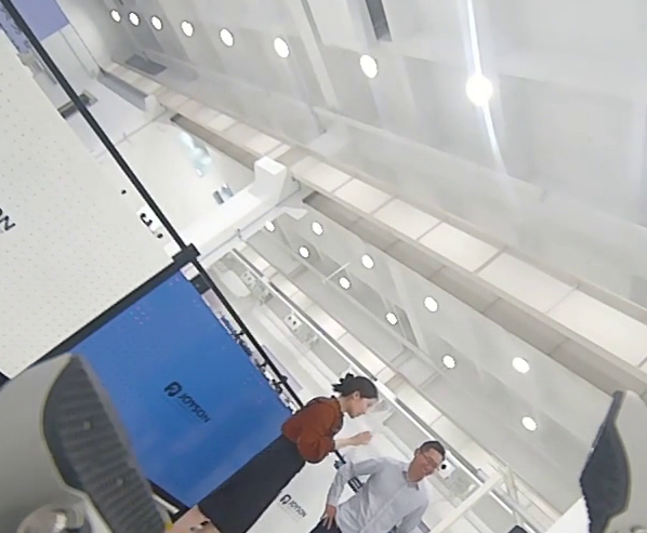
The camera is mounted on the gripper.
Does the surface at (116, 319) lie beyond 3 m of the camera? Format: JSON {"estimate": false}
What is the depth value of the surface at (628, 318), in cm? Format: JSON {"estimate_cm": 769}
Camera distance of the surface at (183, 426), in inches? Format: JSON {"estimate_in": 119}
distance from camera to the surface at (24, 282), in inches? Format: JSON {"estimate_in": 91}
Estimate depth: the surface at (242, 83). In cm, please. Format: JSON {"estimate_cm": 1147}
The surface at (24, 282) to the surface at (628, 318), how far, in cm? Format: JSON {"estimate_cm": 809}
